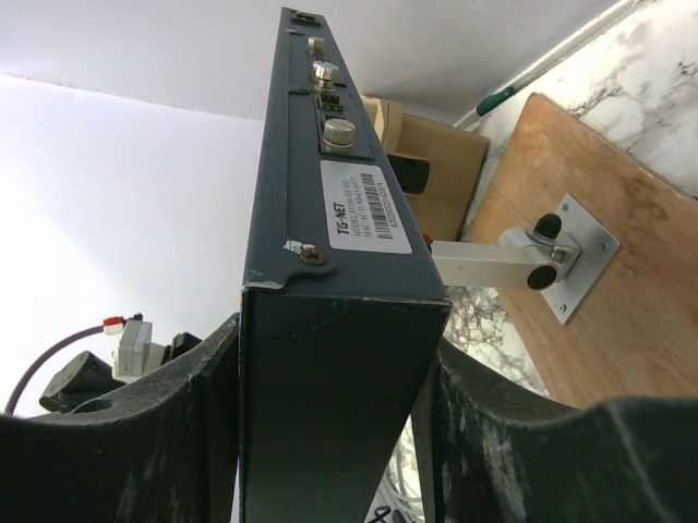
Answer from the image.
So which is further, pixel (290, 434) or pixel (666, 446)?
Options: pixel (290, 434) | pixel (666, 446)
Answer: pixel (290, 434)
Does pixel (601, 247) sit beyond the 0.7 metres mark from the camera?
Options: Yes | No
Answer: No
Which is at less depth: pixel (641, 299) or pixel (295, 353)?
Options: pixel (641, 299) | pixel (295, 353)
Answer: pixel (295, 353)
